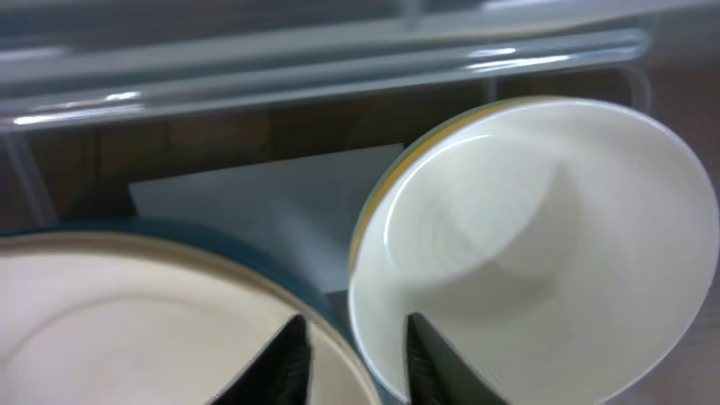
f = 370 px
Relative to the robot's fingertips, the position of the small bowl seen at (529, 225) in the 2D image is higher.
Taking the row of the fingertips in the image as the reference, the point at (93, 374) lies below it.
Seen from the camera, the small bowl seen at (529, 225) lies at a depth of 15.7 cm.
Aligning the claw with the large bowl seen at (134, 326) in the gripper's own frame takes 9.8 cm to the left and 4.5 cm down.
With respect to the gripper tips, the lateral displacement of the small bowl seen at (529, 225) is 7.3 cm to the right.
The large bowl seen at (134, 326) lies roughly 11.7 cm from the fingertips.
